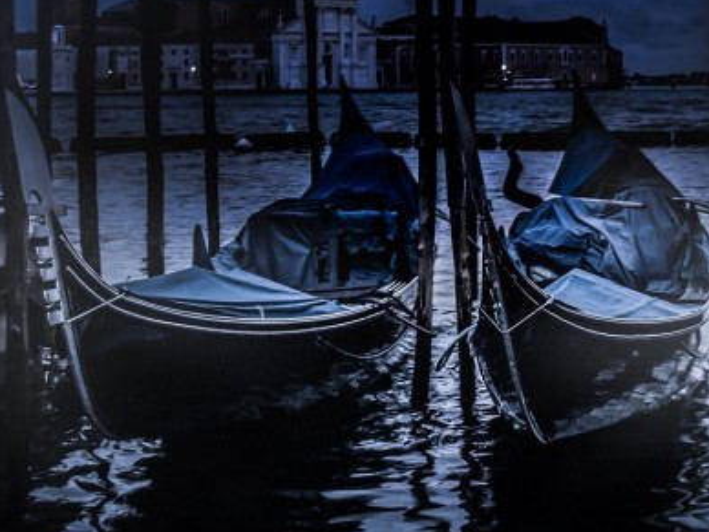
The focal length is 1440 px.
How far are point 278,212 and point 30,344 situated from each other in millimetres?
2640

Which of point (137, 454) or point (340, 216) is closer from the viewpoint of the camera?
point (137, 454)

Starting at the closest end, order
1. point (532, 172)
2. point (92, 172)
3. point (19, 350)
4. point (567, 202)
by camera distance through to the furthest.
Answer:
point (19, 350) < point (567, 202) < point (92, 172) < point (532, 172)

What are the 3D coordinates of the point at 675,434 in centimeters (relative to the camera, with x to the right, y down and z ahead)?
(187, 98, 837)

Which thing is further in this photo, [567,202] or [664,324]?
[567,202]

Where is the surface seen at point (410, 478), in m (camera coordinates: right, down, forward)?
(0.29, 1.11, 7.59)

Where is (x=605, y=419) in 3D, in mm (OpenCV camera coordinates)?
(1455, 888, 8315)

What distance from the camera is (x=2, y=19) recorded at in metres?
8.21

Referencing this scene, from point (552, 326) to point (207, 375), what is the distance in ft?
6.67

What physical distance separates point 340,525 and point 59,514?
135cm

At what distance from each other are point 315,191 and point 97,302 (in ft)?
15.2

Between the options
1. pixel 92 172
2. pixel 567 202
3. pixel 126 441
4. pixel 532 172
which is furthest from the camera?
pixel 532 172

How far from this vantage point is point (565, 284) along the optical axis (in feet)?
29.4

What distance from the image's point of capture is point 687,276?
1043 centimetres

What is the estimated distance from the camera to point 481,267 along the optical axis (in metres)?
8.04

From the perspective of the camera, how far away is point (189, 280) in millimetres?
8951

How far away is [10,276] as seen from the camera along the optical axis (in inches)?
261

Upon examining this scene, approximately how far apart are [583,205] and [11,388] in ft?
16.4

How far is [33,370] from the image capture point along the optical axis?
9.38 metres

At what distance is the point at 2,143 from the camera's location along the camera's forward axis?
8.31 m

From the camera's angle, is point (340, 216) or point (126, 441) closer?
point (126, 441)

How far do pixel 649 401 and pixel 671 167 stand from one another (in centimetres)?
2953

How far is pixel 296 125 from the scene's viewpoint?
70.8 meters
